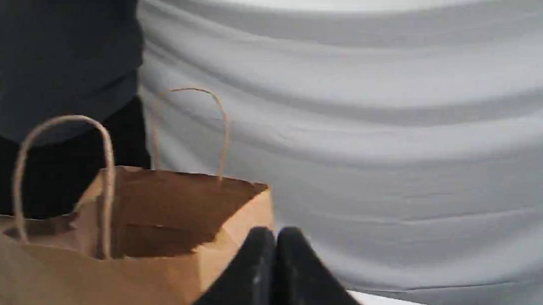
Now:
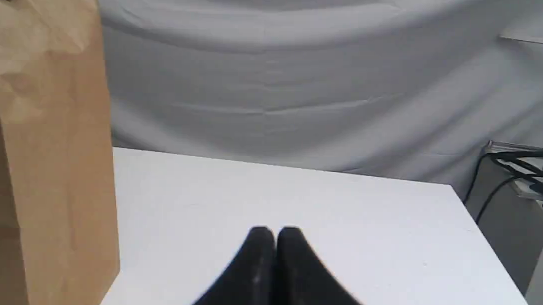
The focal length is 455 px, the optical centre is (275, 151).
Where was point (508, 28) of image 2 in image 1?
out of view
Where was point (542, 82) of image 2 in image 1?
out of view
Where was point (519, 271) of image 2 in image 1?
out of view
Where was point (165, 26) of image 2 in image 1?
[308, 144]
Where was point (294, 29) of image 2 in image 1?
[432, 144]
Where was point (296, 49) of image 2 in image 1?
[435, 163]
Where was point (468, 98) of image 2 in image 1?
out of view
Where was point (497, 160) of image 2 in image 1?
out of view
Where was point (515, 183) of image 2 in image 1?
out of view
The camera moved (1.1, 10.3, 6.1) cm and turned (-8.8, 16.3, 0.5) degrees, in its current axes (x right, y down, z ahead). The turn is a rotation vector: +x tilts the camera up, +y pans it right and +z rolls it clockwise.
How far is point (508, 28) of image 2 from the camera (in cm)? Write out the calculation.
In image 1: out of view, so can't triangulate
Depth ≈ 120.4 cm
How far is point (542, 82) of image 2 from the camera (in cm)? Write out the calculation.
In image 1: out of view, so can't triangulate
Depth ≈ 128.4 cm
